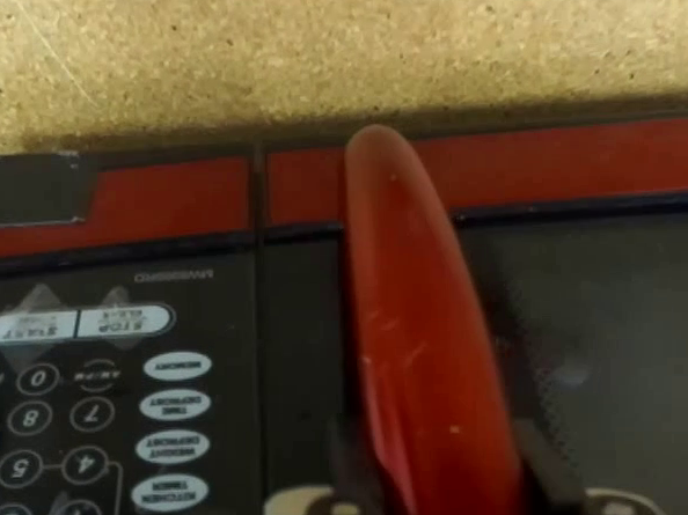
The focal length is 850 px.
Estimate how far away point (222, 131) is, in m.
0.308
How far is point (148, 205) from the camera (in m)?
0.261
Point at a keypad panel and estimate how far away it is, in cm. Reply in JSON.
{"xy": [39, 436], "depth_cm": 20.6}
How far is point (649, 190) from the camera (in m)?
0.251
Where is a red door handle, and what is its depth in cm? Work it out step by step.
Position in the image: (427, 380)
Edges: (362, 408), (502, 377)
Span in the image = sqrt((502 - 362)**2 + (408 - 377)**2) = 143 px
True span ~ 2.7 cm
Distance from the camera = focal length * true span / span in the image = 850 * 2.7 / 143 = 16.0 cm
